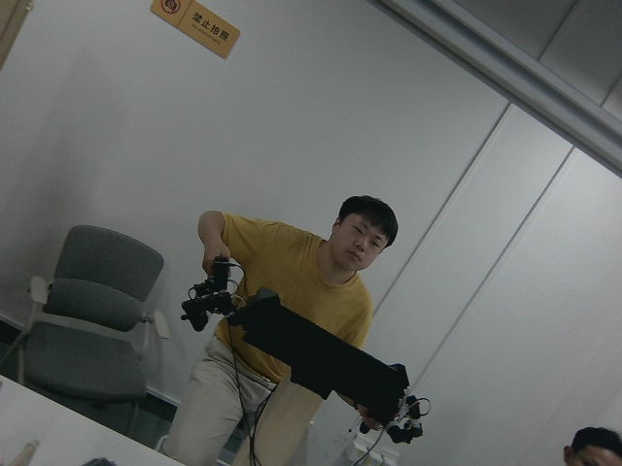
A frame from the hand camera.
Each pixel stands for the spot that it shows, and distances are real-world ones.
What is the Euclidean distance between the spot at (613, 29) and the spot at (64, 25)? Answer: Approximately 276 cm.
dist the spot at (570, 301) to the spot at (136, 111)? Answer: Approximately 255 cm.
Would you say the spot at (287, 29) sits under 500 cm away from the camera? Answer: Yes.
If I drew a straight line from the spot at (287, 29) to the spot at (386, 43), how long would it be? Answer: Approximately 50 cm.
